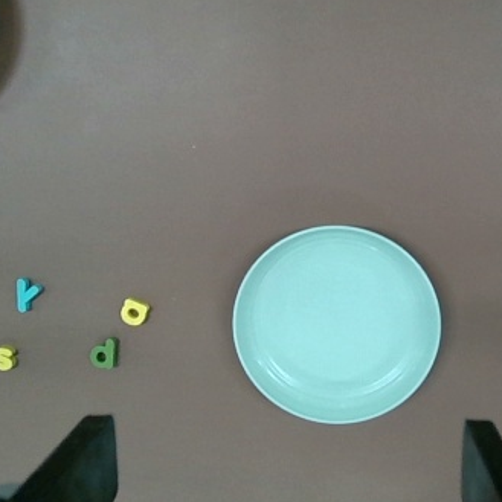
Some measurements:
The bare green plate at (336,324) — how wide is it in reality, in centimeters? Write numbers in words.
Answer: twenty centimetres
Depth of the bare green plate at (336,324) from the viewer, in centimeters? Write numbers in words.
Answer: fifty-nine centimetres
